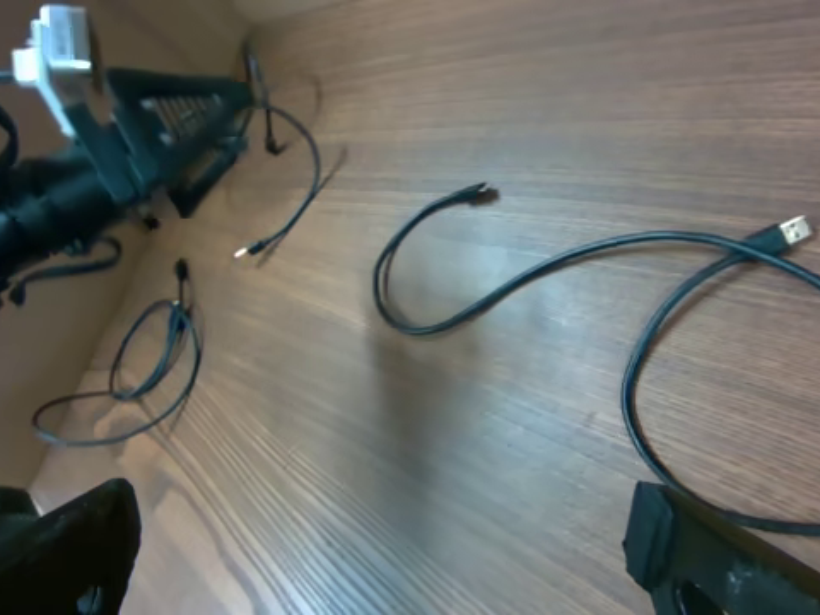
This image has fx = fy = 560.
- how far r the fingers from the silver-tipped plug at 791,229
A rough figure will do. Tell me briefly.
- The Euclidean distance from the gripper fingertips to the silver-tipped plug at 791,229 is 314 millimeters.
